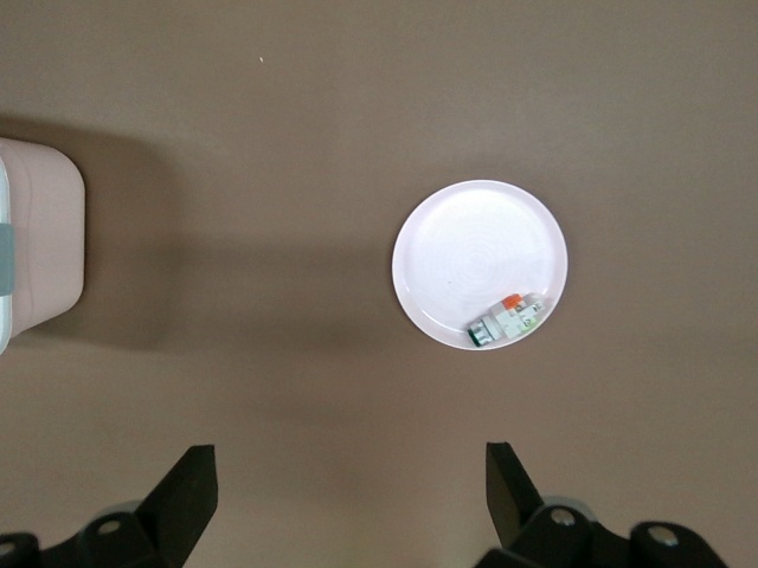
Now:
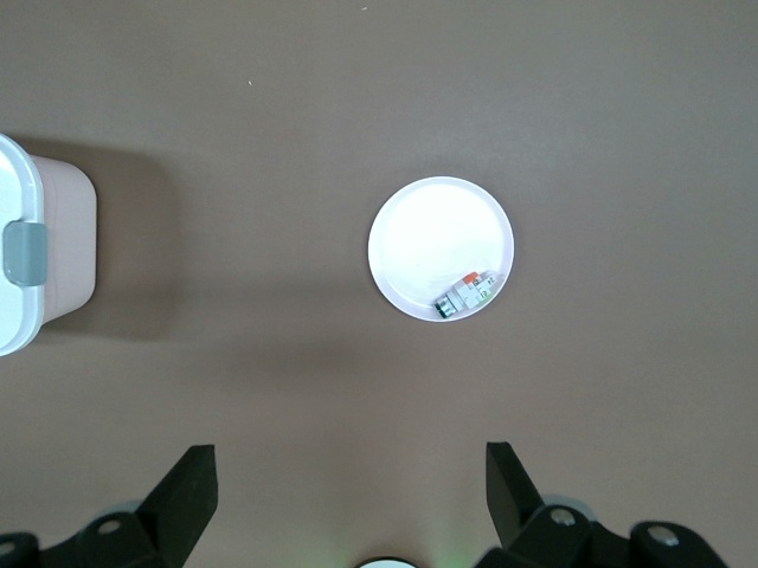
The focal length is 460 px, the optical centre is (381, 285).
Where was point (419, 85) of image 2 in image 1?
[463, 67]
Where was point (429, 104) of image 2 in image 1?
[474, 91]
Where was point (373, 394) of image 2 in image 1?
[391, 425]
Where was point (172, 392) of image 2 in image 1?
[167, 408]
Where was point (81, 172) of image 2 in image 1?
[66, 158]
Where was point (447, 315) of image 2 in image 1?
[481, 343]
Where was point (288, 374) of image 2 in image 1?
[295, 396]
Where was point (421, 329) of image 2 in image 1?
[449, 355]
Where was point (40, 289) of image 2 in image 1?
[8, 299]
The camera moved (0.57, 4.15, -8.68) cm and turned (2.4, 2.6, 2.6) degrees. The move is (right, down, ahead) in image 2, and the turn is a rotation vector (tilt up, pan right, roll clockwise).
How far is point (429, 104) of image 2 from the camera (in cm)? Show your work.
In image 1: (474, 91)
Lens distortion: small
Corrected for the turn = (474, 91) rotated by (-2.4, -2.6, -2.6) degrees = (443, 111)
Shift in x = 443 − 429 = 14 px
Pixels from centre = 443 − 381 = 62 px
Depth = (focal length × move right − pixels from centre × move ahead) / shift = (460 × 0.57 − 62 × (-8.68)) / 14 = (262.2 − (-538.16)) / 14 = 800.36 / 14 = 57.2 cm
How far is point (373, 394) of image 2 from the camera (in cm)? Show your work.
In image 1: (391, 425)
Lens distortion: small
Corrected for the turn = (391, 425) rotated by (-2.4, -2.6, -2.6) degrees = (377, 446)
Shift in y = 446 − 394 = 52 px
Pixels from centre = 446 − 285 = 161 px
Depth = (focal length × move down − pixels from centre × move ahead) / shift = (460 × 4.15 − 161 × (-8.68)) / 52 = (1909 − (-1397.48)) / 52 = 3306.48 / 52 = 63.6 cm
